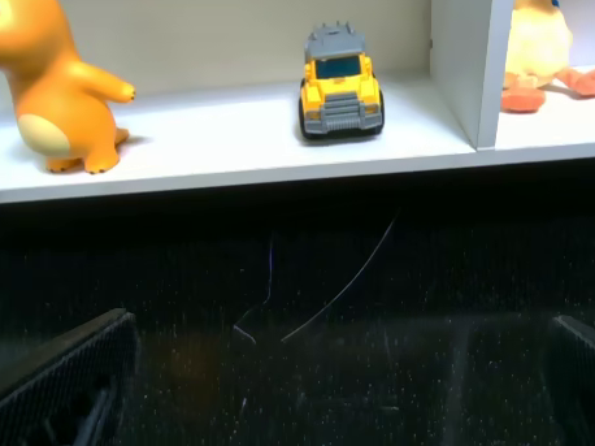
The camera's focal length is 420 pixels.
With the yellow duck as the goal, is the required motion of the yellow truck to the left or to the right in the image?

Right.

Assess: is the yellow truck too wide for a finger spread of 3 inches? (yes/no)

No.

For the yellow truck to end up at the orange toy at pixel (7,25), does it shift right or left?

Left.

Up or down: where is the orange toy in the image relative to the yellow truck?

Up.

